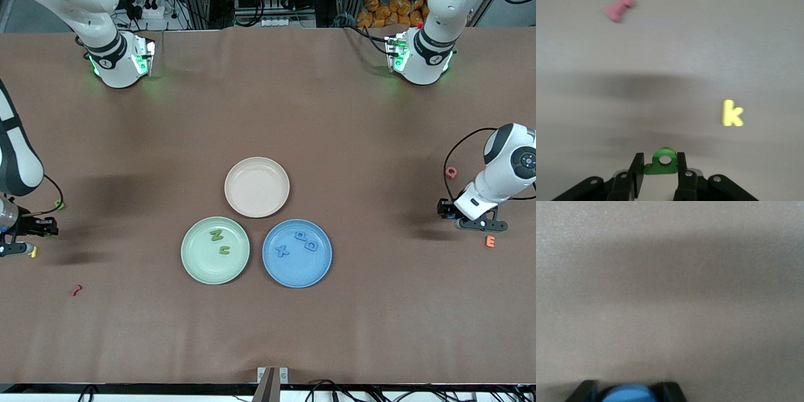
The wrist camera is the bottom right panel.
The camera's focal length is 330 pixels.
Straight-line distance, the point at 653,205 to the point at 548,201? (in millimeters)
47

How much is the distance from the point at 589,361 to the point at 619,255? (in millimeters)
52

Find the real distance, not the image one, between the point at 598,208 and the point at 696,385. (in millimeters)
93

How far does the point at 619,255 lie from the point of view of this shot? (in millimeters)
144

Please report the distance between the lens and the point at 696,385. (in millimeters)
156

